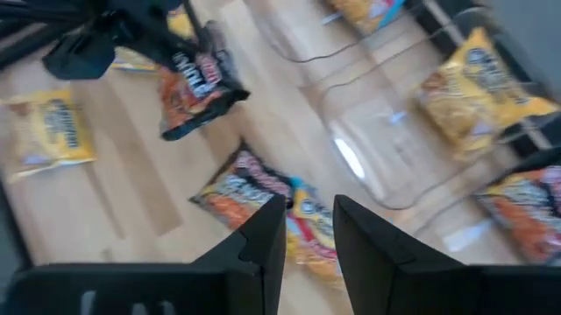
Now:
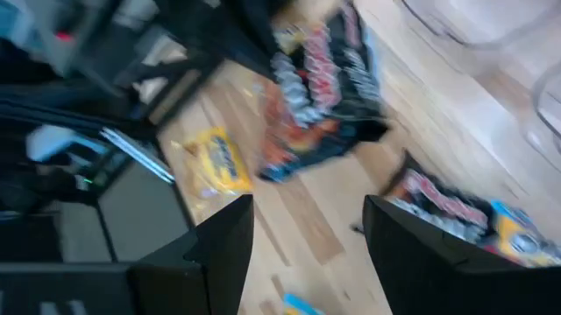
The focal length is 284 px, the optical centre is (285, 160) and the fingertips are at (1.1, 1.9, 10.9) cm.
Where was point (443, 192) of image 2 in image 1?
[265, 170]
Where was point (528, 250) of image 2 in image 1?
[309, 212]
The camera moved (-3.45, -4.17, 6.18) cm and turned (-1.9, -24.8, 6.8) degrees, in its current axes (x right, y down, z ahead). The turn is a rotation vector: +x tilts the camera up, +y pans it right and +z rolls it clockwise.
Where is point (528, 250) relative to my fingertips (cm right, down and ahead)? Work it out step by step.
In image 1: (309, 212)
Lens distortion: small
Without the rotation = (309, 212) rotated by (1.9, 24.8, -6.8) degrees = (452, 198)
Disparity in x = 452 − 528 = -76 px
Pixels from centre = 452 − 285 = 167 px
Depth = (focal length × move right − pixels from centre × move ahead) ÷ disparity = (284 × (-3.45) − 167 × 6.18) ÷ (-76) = (-979.8 − 1032.06) ÷ (-76) = -2011.86 ÷ (-76) = 26.5 cm
Right of the camera ≈ 23.0 cm
Down from the camera ≈ 8.5 cm
From the fingertips = (right, down, depth) − fingertips = (23.0, 8.5, 26.5) − (1.1, 1.9, 10.9) = (21.9, 6.6, 15.6) cm
Would closing now pinch that exact spot? no
